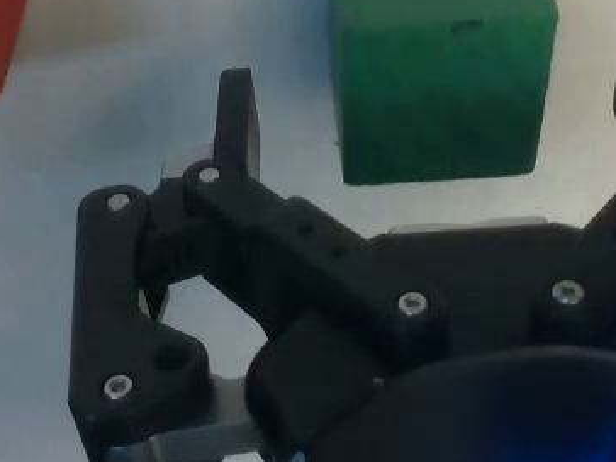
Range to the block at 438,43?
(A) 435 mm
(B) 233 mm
(B)
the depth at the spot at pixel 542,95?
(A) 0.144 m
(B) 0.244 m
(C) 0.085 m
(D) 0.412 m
(B)
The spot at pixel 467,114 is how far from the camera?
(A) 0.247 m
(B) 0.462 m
(A)
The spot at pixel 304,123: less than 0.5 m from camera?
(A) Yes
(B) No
(A)
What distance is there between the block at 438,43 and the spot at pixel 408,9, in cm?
1.0 cm.
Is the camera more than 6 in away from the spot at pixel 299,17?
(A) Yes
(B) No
(A)
